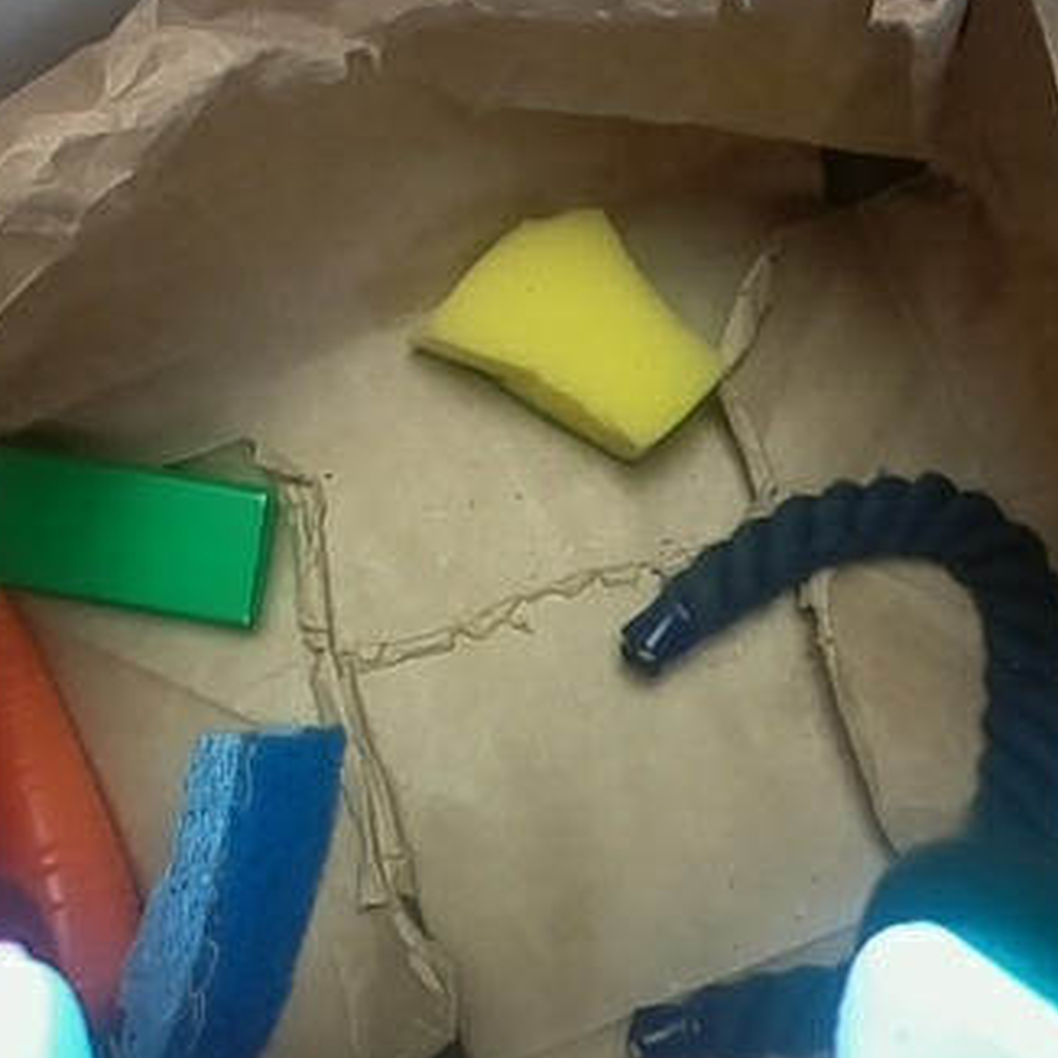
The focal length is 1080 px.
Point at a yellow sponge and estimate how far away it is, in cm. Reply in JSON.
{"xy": [556, 309], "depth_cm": 22.3}
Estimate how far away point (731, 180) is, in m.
0.247
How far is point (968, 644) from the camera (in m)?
0.235
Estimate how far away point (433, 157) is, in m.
0.226
